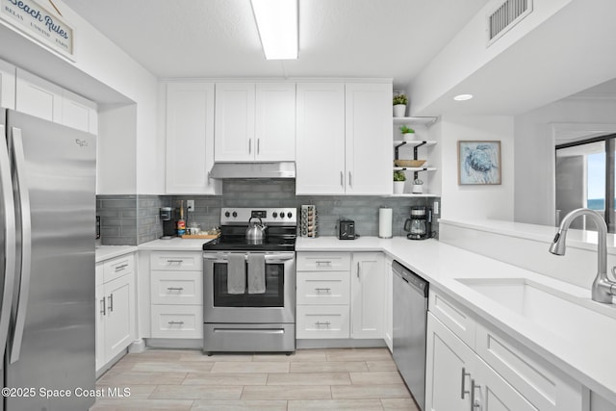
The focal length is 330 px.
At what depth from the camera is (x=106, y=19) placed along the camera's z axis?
2.17 m

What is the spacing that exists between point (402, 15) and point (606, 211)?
10.7 ft

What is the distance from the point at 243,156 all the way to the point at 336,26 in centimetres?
144

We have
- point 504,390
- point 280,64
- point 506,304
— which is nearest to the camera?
point 504,390

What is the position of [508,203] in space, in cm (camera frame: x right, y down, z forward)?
(192, -2, 319)

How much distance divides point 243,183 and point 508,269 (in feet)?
8.11

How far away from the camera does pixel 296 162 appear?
3176 millimetres

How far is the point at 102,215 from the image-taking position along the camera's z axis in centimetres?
289

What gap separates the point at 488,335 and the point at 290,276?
172 cm

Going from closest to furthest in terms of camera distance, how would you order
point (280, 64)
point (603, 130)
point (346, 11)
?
point (346, 11)
point (280, 64)
point (603, 130)

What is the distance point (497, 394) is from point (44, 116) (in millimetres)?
2936

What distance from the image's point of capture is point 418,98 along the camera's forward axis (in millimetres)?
3137

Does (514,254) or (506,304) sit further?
(514,254)

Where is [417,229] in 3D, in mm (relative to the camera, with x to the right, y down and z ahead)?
(1079, 238, 3289)

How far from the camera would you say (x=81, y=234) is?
1664mm

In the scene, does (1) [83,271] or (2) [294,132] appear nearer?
(1) [83,271]

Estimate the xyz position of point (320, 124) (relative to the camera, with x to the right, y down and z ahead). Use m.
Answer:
(0.11, -0.77, 3.18)

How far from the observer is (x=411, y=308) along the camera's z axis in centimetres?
211

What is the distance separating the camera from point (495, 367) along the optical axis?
1251mm

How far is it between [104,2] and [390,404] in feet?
9.93

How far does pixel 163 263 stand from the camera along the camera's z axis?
285 cm

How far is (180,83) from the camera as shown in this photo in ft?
10.4

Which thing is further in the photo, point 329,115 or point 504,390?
point 329,115
